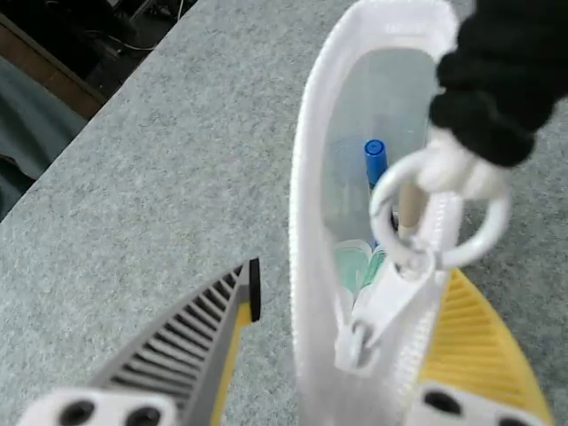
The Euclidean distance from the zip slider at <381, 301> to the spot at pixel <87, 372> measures 32 centimetres.
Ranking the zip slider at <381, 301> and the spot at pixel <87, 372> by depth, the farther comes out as the spot at pixel <87, 372>.
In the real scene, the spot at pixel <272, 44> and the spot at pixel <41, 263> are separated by 31 centimetres, point to point.
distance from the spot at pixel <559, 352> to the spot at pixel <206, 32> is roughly 41 centimetres
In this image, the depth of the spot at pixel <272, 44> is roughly 39 centimetres.
